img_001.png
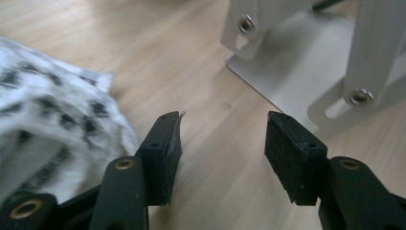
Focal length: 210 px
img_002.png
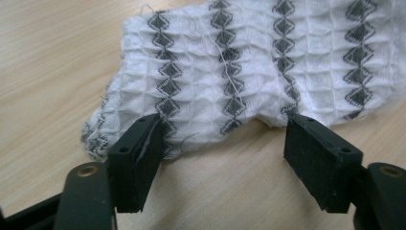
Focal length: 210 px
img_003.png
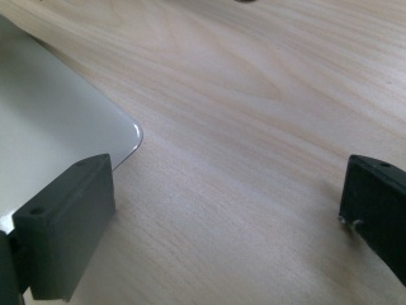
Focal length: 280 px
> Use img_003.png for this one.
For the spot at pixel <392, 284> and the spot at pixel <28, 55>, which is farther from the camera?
The spot at pixel <28, 55>
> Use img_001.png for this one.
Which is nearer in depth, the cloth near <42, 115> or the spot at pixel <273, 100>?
The cloth near <42, 115>
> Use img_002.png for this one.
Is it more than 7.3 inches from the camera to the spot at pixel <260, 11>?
No
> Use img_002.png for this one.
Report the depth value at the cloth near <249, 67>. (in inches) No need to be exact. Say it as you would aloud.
Four inches
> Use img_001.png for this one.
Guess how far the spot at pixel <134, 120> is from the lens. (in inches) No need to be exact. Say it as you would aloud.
Five inches
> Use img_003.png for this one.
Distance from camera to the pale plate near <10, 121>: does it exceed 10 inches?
No
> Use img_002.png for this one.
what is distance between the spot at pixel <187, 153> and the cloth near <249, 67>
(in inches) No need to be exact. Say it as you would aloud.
Two inches
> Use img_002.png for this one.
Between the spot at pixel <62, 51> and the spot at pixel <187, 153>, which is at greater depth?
The spot at pixel <62, 51>
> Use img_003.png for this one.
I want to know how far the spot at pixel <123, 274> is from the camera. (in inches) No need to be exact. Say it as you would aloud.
Four inches
